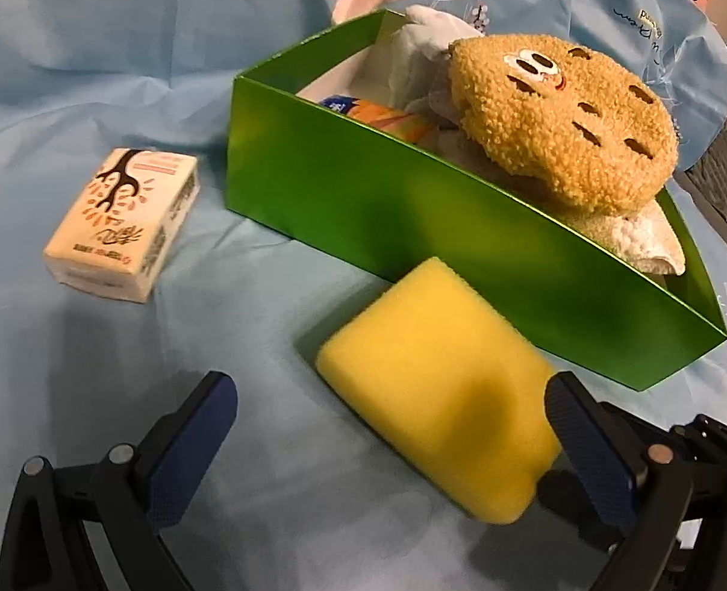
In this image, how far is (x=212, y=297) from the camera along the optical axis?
0.483 ft

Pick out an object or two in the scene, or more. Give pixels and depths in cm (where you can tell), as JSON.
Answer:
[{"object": "yellow sponge", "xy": [442, 394], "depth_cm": 11.9}, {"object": "wrinkled pale-blue floral cloth", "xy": [62, 26]}, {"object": "small cardboard-like tissue pack", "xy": [123, 224], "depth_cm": 12.6}, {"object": "long glossy green box", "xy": [453, 231], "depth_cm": 13.8}]

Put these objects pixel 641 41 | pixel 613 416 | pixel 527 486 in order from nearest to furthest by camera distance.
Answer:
pixel 613 416 → pixel 527 486 → pixel 641 41

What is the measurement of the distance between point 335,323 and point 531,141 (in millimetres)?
107

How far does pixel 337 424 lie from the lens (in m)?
0.134

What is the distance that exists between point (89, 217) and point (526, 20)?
0.413 meters

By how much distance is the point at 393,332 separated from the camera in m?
0.125

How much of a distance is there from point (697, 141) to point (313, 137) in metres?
0.786

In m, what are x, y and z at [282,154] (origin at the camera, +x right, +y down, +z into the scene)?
(-0.033, -0.055, 0.136)

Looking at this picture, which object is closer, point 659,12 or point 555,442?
point 555,442

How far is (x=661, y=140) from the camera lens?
12.3 centimetres

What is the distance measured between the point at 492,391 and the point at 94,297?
165mm

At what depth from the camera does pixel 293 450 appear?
12.4 centimetres

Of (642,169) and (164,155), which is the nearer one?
(642,169)

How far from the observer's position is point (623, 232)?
140 mm

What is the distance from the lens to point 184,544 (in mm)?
94

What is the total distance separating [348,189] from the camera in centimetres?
13.9

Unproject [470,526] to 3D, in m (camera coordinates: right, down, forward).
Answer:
(0.040, 0.093, 0.122)
